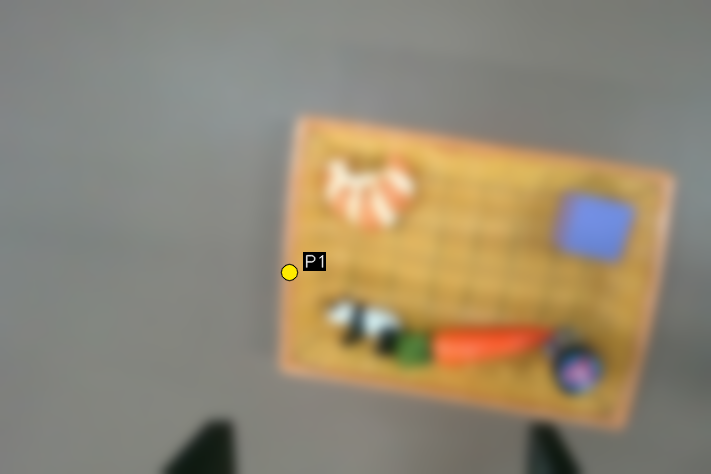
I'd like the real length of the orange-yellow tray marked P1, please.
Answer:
It comes to about 40.1 centimetres.
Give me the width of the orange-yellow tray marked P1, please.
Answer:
Roughly 27.6 centimetres.
